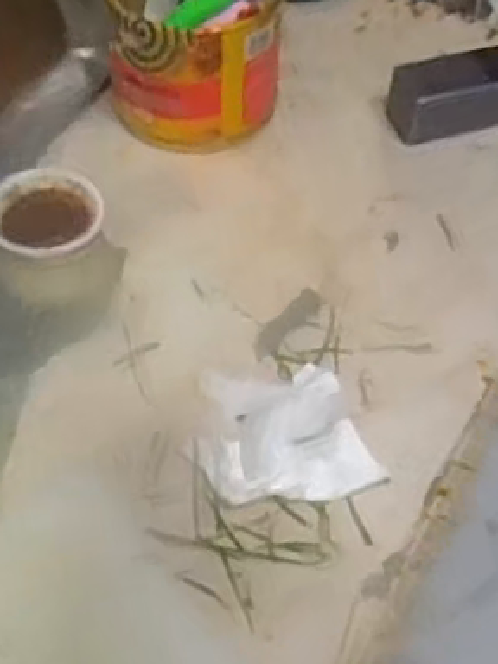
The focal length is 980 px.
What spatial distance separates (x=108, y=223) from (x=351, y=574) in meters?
0.339

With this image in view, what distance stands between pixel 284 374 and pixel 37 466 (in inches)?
7.33

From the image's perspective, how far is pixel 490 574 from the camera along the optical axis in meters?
1.676

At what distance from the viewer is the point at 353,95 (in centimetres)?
89.5

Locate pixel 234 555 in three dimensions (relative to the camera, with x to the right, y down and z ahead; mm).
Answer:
(-9, 140, 602)

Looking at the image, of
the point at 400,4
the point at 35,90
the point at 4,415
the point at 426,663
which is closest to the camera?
the point at 4,415

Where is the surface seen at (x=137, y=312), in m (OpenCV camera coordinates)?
(-0.082, -0.014, 0.724)

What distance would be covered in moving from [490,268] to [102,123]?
1.148 feet

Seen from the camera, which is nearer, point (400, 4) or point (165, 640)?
point (165, 640)

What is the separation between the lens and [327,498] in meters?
0.632

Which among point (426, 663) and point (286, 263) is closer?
point (286, 263)

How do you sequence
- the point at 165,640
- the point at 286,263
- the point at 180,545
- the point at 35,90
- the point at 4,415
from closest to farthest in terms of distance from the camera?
the point at 165,640 < the point at 180,545 < the point at 4,415 < the point at 286,263 < the point at 35,90

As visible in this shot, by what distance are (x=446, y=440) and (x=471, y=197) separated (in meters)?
0.249

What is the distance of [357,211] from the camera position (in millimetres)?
811

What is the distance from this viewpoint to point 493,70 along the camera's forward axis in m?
0.859

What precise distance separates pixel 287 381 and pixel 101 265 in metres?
0.175

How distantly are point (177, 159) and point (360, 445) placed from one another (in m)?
0.312

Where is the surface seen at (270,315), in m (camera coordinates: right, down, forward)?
(0.016, -0.012, 0.726)

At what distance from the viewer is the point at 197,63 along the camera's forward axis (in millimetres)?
769

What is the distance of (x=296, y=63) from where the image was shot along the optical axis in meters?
0.911

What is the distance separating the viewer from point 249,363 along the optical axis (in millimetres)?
701

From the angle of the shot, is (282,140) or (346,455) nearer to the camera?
(346,455)

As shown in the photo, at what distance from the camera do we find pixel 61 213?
30.16 inches
